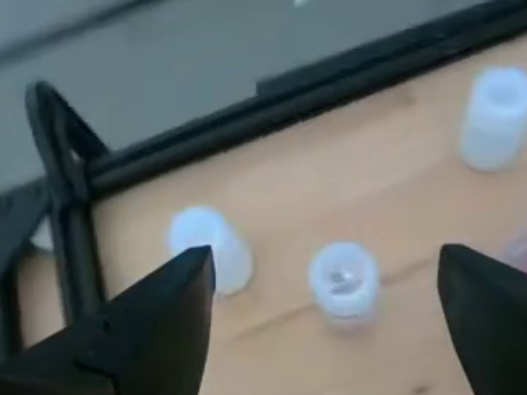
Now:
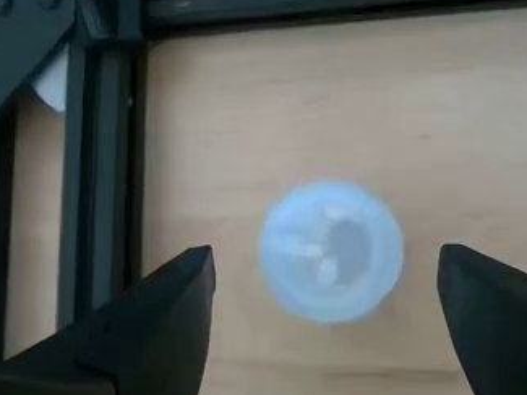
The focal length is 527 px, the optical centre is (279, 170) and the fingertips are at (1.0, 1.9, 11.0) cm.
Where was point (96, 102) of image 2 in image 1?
[70, 237]
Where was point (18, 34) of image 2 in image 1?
[18, 216]
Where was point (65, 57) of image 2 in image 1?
[47, 220]
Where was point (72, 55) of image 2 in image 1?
[51, 218]
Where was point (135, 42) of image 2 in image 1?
[86, 202]
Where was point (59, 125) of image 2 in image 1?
[48, 259]
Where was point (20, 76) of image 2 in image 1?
[22, 236]
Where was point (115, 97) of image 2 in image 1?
[81, 231]
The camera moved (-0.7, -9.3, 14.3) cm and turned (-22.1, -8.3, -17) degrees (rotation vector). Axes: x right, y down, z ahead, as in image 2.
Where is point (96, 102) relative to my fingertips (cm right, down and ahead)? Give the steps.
Same point in image 1: (70, 237)
Lens distortion: small
Without the rotation = (70, 237) rotated by (22.1, 8.3, 17) degrees = (166, -20)
Parallax in y = -20 - 102 = -122 px
Pixels from centre = -20 - 170 = -190 px
Depth = (focal length * move down - pixels from centre * move ahead) / parallax = (527 * (-9.3) - (-190) * 14.3) / (-122) = (-4901.1 - (-2717)) / (-122) = -2184.1 / (-122) = 17.9 cm
Right of the camera = (x - centre x) * depth / focal length = (96 - 279) * 17.9 / 527 = -6.2 cm
Down from the camera = (y - centre y) * depth / focal length = (102 - 170) * 17.9 / 527 = -2.3 cm
Offset = (right, down, depth) - fingertips = (-6.2, -2.3, 17.9) - (1.0, 1.9, 11.0) = (-7.2, -4.2, 6.9) cm
Is that point where the fingertips would close? no
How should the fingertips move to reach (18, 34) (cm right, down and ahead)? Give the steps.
Same point in image 1: (18, 216)
Lens distortion: small
Without the rotation = (18, 216) rotated by (22.1, 8.3, 17) degrees = (121, -56)
Parallax in x = 121 - 18 = 103 px
Pixels from centre = 121 - 279 = -158 px
Depth = (focal length * move right - pixels from centre * move ahead) / parallax = (527 * (-0.7) - (-158) * 14.3) / 103 = (-368.9 - (-2259.4)) / 103 = 1890.5 / 103 = 18.4 cm
Right of the camera ≈ -9.3 cm
Down from the camera ≈ -4.8 cm
Offset = (right, down, depth) - fingertips = (-9.3, -4.8, 18.4) - (1.0, 1.9, 11.0) = (-10.3, -6.7, 7.4) cm
Is that point where the fingertips would close? no
